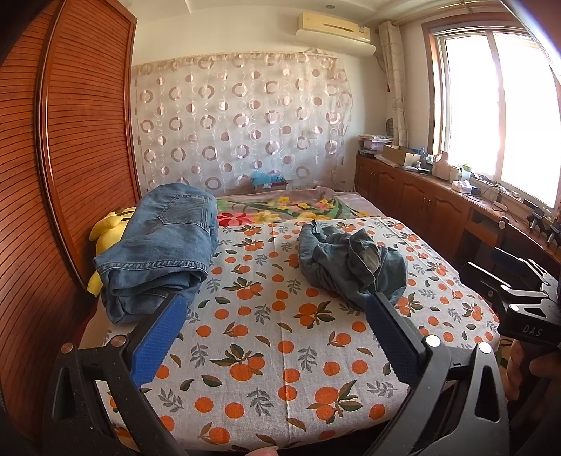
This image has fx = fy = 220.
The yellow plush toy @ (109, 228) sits 62.6cm from the camera.
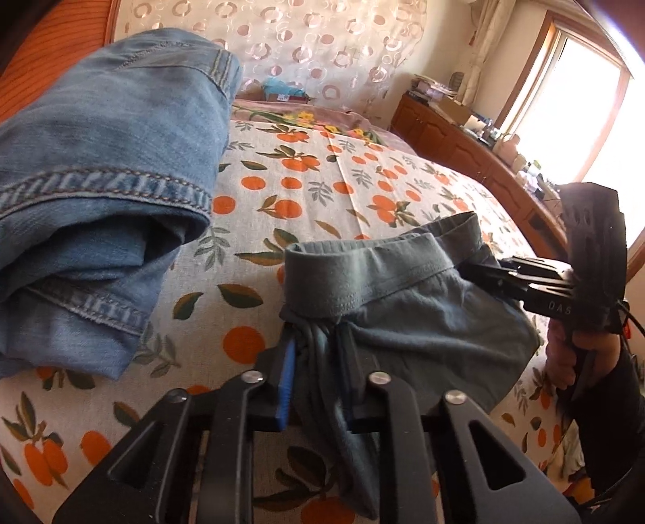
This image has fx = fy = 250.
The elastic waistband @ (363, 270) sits 12.7cm from the camera.
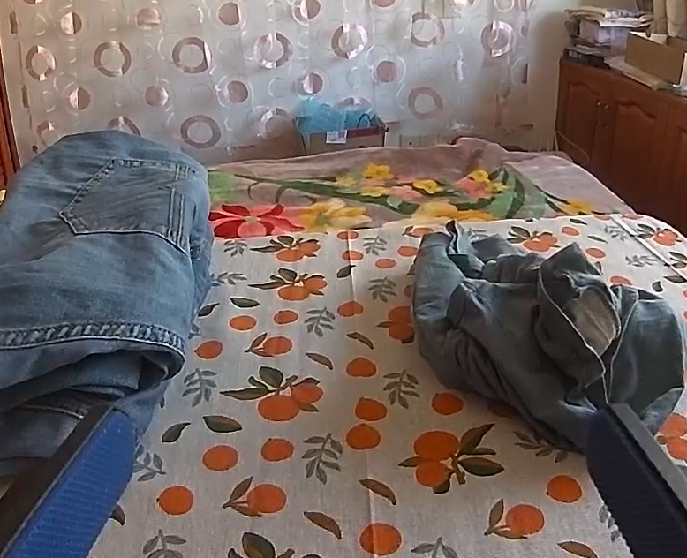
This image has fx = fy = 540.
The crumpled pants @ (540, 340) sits 32.7cm from the camera.
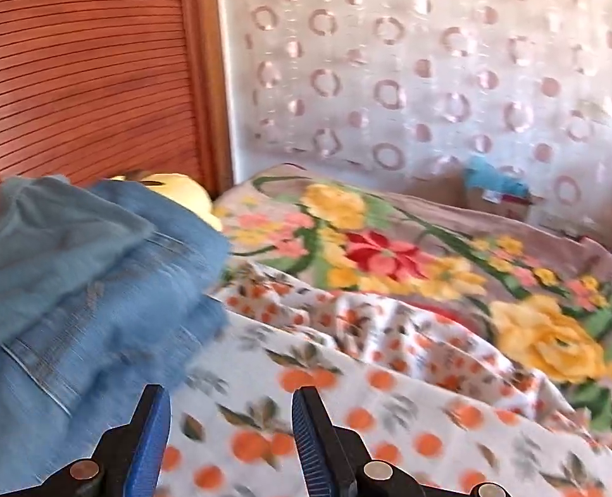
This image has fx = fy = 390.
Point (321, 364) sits 29.6cm from the camera.
